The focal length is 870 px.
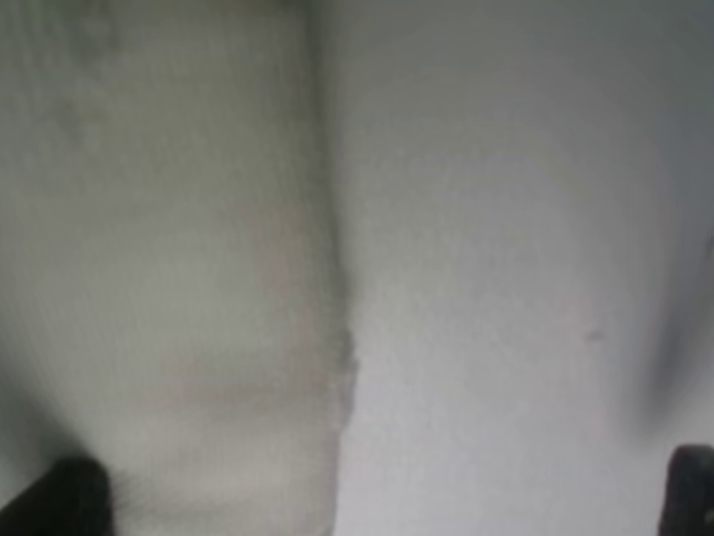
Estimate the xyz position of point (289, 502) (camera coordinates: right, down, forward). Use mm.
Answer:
(-9, 33, 123)

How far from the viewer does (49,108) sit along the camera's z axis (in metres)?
0.09

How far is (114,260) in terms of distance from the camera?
100mm

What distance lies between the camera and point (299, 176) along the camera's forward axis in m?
0.10

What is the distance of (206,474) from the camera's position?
0.12 meters

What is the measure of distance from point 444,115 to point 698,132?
0.03m

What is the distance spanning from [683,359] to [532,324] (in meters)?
0.02

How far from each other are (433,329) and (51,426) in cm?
5.0

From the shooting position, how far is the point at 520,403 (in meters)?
0.12

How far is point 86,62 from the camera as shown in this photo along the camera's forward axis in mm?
87

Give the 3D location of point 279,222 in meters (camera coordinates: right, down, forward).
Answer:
(-0.009, -0.005, 0.098)

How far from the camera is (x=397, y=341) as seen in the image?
109 mm

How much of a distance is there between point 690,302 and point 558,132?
0.03 metres

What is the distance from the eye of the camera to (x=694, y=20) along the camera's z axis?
3.56 inches

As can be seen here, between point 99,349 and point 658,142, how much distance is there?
0.228 ft

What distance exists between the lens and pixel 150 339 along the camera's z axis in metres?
0.11

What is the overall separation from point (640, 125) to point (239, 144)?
43 mm

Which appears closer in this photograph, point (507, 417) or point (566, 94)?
point (566, 94)

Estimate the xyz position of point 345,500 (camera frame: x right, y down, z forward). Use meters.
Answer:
(-0.002, 0.033, 0.124)
